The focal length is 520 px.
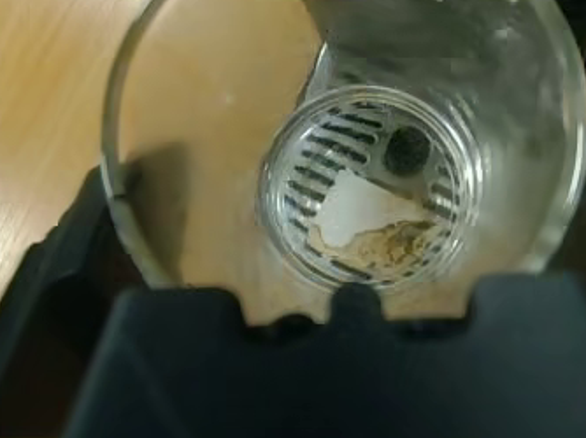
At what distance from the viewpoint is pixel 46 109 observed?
0.755 feet

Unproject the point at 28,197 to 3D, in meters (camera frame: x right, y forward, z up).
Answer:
(-0.107, 0.226, 0.010)

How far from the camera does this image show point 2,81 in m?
0.239

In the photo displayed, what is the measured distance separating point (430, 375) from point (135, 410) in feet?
0.086

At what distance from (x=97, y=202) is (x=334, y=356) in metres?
0.063

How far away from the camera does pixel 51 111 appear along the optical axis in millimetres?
229

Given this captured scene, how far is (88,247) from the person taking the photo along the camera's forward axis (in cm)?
8.8

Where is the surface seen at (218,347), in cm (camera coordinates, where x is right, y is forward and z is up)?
(-0.7, 5.2, -1.2)

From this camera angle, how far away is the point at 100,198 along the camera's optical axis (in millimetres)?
98

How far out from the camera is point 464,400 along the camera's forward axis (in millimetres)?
45

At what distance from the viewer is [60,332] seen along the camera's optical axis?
84mm

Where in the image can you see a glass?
(348,97)

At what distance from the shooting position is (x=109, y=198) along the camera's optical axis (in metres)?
0.097
